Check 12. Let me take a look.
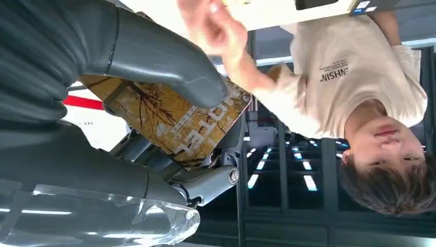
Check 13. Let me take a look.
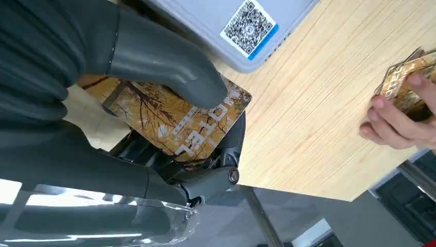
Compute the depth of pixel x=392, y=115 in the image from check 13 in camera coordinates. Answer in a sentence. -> The z-distance from the camera to pixel x=392, y=115 in the image from check 13 is 23.7cm.
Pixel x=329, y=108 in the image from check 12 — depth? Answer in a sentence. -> From where the picture was taken, pixel x=329, y=108 in the image from check 12 is about 67.5cm away.
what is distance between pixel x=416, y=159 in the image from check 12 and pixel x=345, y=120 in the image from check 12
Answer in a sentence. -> The Euclidean distance from pixel x=416, y=159 in the image from check 12 to pixel x=345, y=120 in the image from check 12 measures 19.2cm.
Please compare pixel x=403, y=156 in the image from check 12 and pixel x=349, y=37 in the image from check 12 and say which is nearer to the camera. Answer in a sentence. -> In the depth comparison of pixel x=403, y=156 in the image from check 12 and pixel x=349, y=37 in the image from check 12, the closer one is pixel x=403, y=156 in the image from check 12.
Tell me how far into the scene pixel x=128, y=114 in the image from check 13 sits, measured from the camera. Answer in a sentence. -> The estimated depth of pixel x=128, y=114 in the image from check 13 from the camera is 11.4cm.
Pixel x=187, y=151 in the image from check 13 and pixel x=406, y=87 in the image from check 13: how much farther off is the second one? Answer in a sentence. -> The difference in camera distance, pixel x=406, y=87 in the image from check 13 minus pixel x=187, y=151 in the image from check 13, is 12.7cm.
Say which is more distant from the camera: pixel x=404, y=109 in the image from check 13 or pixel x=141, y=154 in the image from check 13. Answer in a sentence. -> Of pixel x=404, y=109 in the image from check 13 and pixel x=141, y=154 in the image from check 13, the more remote from the camera is pixel x=404, y=109 in the image from check 13.
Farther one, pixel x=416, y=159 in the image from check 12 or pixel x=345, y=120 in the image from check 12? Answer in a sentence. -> Between pixel x=416, y=159 in the image from check 12 and pixel x=345, y=120 in the image from check 12, the more distant from the lens is pixel x=345, y=120 in the image from check 12.
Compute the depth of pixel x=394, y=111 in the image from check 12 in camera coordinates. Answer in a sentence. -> By my estimate, pixel x=394, y=111 in the image from check 12 is 63.4cm from the camera.
